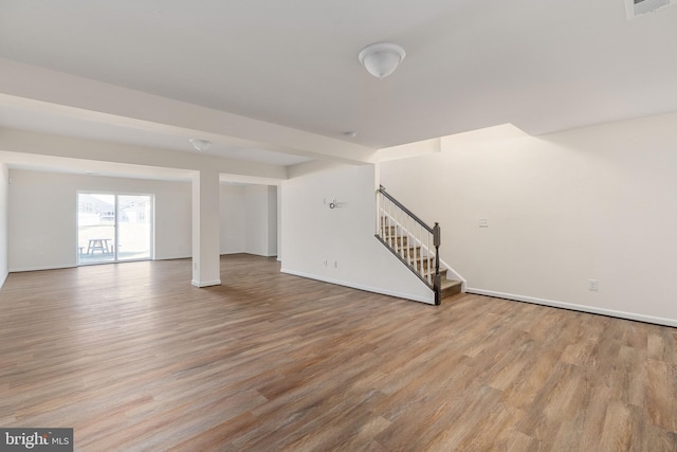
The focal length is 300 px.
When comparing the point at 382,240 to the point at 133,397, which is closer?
the point at 133,397

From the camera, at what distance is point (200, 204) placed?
5766mm

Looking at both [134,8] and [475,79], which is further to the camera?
[475,79]

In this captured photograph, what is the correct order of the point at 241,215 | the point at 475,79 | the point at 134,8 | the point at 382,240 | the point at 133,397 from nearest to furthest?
the point at 134,8
the point at 133,397
the point at 475,79
the point at 382,240
the point at 241,215

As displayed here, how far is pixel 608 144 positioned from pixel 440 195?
7.84 feet

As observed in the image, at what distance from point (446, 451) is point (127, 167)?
6491mm

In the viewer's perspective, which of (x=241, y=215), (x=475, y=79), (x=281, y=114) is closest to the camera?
(x=475, y=79)

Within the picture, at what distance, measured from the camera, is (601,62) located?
2.39 meters

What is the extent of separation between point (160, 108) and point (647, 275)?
5963mm

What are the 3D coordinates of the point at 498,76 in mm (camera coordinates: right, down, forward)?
(1388, -1292, 2588)

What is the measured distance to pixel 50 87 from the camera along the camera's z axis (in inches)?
97.3

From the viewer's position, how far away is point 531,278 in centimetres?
459

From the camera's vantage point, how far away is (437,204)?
18.5 feet

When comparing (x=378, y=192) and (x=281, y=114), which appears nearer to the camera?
(x=281, y=114)

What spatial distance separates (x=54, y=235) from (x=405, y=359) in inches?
378

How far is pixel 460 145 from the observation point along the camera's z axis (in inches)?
209

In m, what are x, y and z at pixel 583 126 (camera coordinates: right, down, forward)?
(3.33, -1.35, 4.07)

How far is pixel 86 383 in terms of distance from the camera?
7.77 feet

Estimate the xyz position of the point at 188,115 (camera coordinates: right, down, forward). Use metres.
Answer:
(-1.61, -1.19, 3.22)

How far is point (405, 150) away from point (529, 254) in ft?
9.83

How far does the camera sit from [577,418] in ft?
6.44

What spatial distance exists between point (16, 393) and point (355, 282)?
446 centimetres

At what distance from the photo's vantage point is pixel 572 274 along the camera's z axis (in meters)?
4.23
